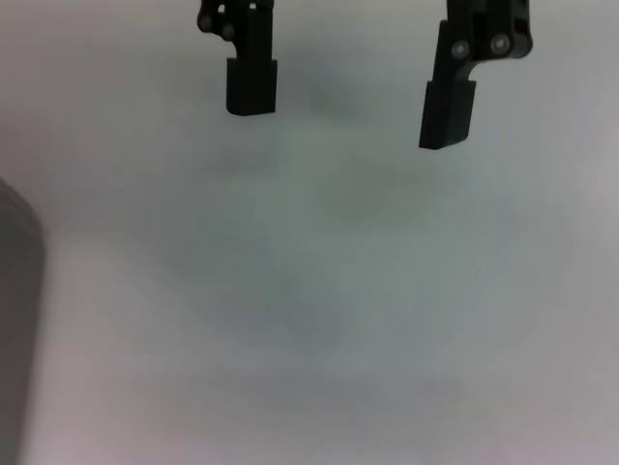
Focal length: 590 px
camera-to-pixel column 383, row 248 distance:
9.4 in
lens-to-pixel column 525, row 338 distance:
8.7 in
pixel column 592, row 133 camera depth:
9.8 in
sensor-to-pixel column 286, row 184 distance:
10.0 in
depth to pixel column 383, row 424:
8.4 in
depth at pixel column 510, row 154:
9.8 in
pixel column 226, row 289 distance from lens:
9.4 in
